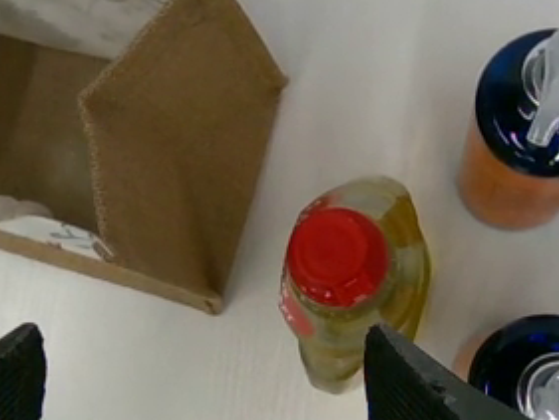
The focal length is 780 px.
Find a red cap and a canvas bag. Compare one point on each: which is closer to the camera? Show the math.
Red cap: pixel (337, 251), depth ≈ 22.1 cm
Canvas bag: pixel (152, 74), depth ≈ 32.1 cm
Compare the depths: 22.1 < 32.1
Closer: red cap
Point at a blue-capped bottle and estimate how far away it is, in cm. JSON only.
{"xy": [554, 108], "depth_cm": 23.9}
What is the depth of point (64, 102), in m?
0.479
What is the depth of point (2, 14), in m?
0.439
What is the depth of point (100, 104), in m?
0.305
